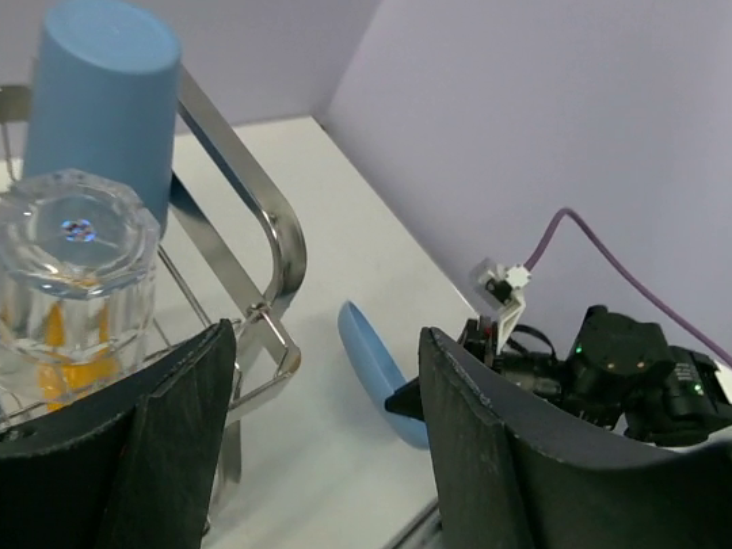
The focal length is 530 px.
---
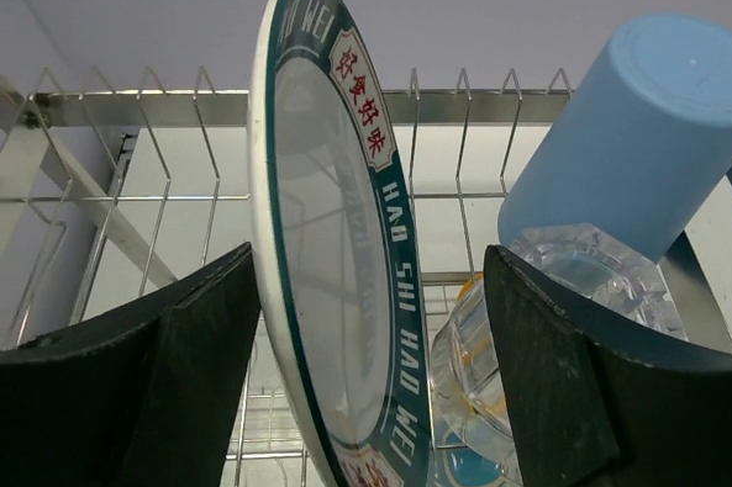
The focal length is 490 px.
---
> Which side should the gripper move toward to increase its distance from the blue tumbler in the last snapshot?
left
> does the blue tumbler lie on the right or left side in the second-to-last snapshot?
left
